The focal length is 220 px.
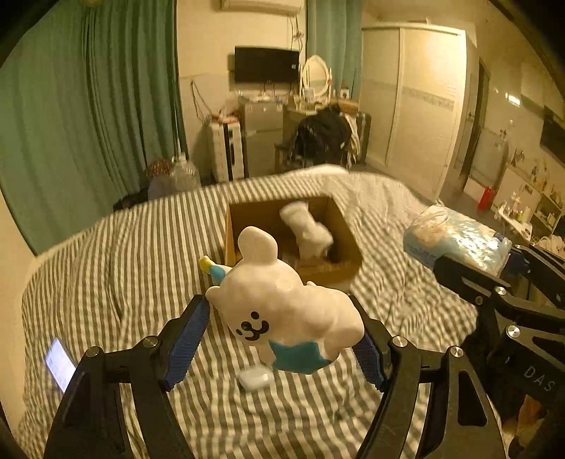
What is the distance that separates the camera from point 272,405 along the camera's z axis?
9.24 inches

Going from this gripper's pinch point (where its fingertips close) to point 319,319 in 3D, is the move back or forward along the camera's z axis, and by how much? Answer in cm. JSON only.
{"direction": "back", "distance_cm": 5.4}

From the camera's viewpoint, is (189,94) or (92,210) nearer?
(92,210)

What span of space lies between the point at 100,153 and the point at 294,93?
7.204ft

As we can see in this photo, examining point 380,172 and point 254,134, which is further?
point 380,172

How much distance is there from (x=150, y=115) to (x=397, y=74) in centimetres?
279.4

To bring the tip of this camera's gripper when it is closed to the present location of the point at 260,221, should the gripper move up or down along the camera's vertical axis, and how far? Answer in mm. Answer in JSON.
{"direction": "up", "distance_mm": 79}

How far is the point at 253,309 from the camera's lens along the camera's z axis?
0.266ft

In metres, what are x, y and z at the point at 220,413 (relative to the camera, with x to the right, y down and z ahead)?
(-0.072, 0.230, 0.219)

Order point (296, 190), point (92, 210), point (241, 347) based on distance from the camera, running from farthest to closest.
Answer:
point (92, 210) > point (296, 190) > point (241, 347)

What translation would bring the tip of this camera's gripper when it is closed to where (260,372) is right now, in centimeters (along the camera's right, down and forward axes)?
(-2.0, 15.9, 15.2)

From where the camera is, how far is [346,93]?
7.332 ft

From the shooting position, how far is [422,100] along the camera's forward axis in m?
1.56

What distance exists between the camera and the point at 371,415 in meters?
0.19

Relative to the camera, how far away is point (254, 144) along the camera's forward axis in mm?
1935

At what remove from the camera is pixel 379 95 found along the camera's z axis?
2062 millimetres

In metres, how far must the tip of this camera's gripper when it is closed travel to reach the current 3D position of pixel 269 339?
0.05

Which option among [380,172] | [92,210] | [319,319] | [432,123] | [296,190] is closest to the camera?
[319,319]

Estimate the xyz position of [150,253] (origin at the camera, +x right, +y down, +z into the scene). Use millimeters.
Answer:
(-288, 27, 450)

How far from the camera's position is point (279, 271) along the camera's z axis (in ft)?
0.28

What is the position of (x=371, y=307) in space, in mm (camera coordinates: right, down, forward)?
(179, 121, 360)

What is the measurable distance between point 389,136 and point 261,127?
5.281 feet

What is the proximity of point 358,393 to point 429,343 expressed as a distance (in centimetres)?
17.5

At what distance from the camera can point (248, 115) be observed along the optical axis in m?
1.73

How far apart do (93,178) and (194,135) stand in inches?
44.10

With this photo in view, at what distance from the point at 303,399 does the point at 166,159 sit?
2.46m
